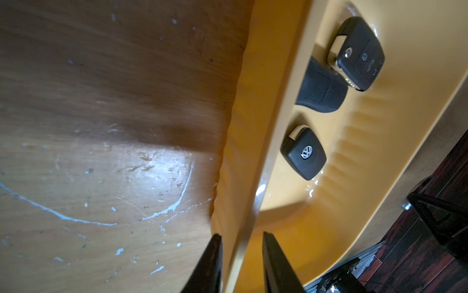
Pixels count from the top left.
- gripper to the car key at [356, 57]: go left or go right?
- Right.
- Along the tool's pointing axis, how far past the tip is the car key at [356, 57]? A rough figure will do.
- Around 9 centimeters.
